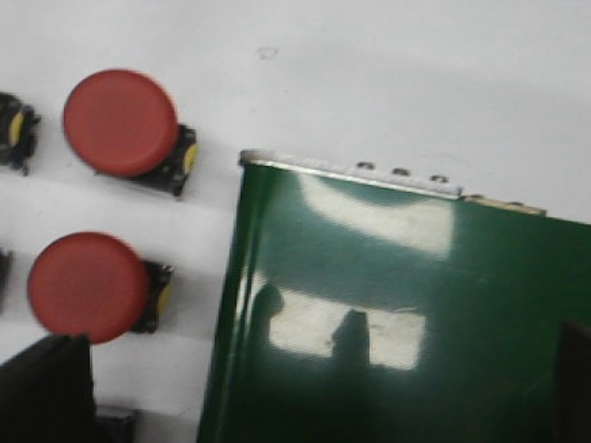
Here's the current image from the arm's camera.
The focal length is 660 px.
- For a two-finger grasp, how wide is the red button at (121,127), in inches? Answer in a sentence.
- The physical width of the red button at (121,127) comes out to 1.5 inches.
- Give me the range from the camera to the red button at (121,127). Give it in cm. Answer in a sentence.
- Measured from the camera, the red button at (121,127) is 22.7 centimetres away.
